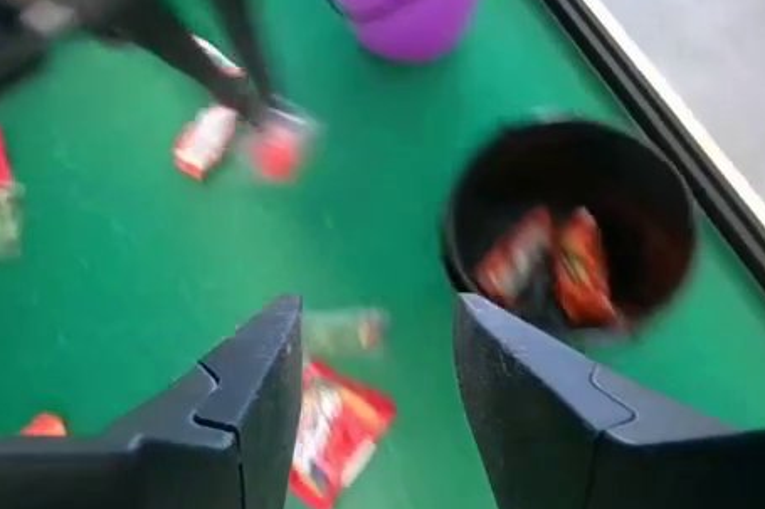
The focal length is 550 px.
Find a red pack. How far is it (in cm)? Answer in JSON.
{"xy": [348, 414], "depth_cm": 41.3}
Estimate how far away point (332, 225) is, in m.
0.479
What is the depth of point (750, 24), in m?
1.346
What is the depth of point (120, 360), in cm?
47.2
